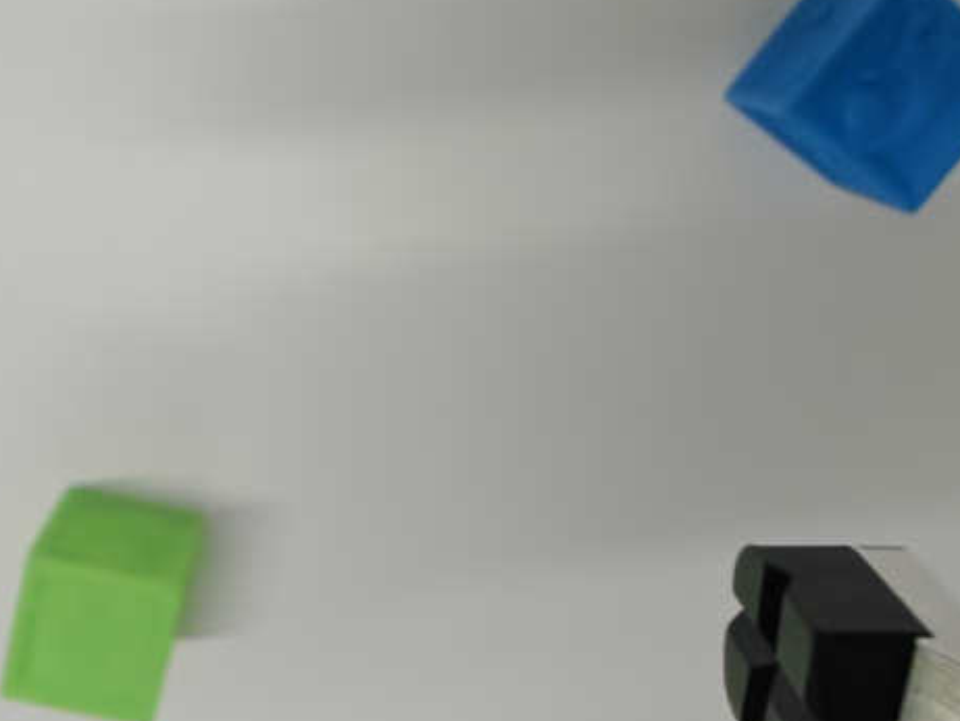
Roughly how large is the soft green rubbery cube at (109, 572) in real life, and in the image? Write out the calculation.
Actual span ≈ 7.5 cm
Opposite edges: (76, 711), (128, 496)
Apparent span = √((128 - 76)² + (711 - 496)²) = 221 px
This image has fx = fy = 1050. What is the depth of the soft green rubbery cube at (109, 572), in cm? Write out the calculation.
Distance from the camera = focal length × actual span / apparent span = 1050 × 7.5 / 221 = 35.6 cm
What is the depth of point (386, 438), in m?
0.381
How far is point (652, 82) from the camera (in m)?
0.349
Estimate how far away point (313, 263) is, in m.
0.365
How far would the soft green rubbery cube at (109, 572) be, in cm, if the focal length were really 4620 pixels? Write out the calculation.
Distance from the camera = focal length × actual span / apparent span = 4620 × 7.5 / 221 = 156.8 cm
